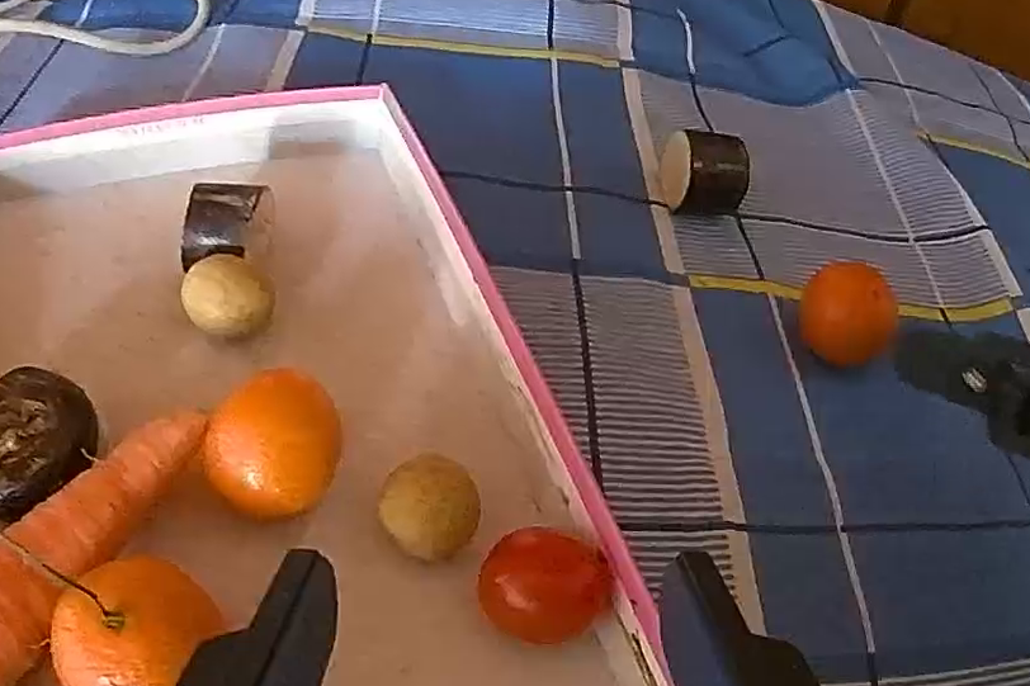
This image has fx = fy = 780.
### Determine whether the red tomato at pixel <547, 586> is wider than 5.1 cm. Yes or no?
no

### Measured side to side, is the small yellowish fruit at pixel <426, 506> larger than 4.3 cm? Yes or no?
no

